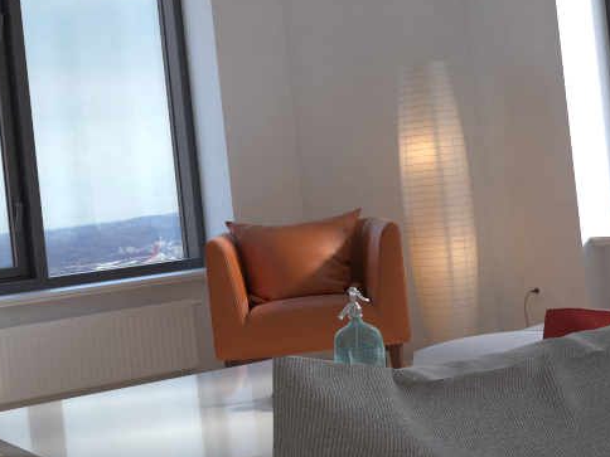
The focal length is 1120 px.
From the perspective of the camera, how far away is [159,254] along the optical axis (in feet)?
20.5

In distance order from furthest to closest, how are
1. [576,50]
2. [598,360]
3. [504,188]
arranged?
[504,188]
[576,50]
[598,360]

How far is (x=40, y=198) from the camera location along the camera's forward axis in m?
5.89

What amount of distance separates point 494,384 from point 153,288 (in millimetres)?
5072

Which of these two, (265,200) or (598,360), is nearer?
(598,360)

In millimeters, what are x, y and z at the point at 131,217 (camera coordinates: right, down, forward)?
(-965, -63, 6175)

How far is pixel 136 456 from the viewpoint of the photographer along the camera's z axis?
2.38 metres

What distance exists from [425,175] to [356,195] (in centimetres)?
69

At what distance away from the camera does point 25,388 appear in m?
5.39

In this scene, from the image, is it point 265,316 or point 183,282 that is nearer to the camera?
point 265,316

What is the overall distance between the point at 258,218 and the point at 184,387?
9.57 feet

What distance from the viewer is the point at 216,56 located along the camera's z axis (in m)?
5.97

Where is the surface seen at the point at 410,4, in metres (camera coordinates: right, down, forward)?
(0.57, -1.22, 6.06)

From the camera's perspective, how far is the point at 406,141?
5624mm

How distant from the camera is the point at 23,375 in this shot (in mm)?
5381

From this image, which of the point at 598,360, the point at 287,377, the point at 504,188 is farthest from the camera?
the point at 504,188

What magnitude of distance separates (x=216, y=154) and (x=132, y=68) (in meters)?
0.70

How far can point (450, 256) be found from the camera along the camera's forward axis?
5.57 m

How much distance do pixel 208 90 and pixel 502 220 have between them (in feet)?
5.66

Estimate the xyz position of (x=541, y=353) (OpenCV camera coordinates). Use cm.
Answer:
(20, 11, 98)

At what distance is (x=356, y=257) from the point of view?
565cm

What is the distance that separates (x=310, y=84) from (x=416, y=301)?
133cm

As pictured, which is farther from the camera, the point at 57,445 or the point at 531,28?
the point at 531,28
